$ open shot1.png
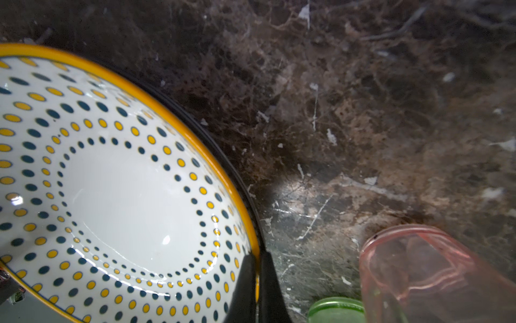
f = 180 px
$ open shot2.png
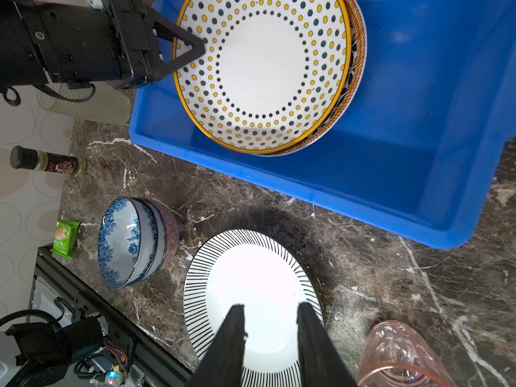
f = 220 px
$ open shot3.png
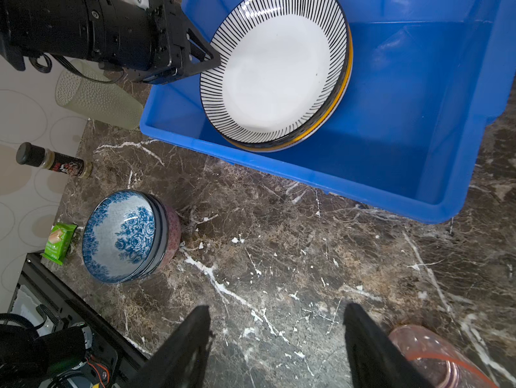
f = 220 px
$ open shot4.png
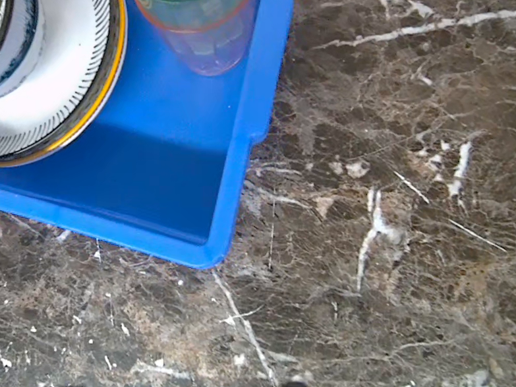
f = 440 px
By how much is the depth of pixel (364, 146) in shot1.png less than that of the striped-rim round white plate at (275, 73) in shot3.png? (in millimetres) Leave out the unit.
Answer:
201
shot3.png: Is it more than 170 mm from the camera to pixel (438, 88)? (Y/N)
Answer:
Y
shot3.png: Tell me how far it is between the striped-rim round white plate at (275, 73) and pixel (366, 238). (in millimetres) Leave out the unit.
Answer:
239
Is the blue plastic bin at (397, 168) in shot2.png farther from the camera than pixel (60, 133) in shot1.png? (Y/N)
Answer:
Y
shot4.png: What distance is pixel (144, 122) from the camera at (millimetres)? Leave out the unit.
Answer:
359
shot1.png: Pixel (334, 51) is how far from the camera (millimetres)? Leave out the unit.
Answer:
90
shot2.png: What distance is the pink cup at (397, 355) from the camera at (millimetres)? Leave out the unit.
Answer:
168
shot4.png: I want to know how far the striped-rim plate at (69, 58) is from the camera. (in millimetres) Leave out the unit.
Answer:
338
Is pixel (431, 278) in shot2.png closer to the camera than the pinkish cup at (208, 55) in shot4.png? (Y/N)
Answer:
Y
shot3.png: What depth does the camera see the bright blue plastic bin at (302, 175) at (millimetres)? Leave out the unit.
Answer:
191
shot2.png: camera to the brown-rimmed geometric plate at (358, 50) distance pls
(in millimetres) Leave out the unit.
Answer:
209
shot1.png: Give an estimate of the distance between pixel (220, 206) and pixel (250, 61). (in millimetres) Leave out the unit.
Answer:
86
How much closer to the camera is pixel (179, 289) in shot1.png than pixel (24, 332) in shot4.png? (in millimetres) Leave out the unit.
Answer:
196
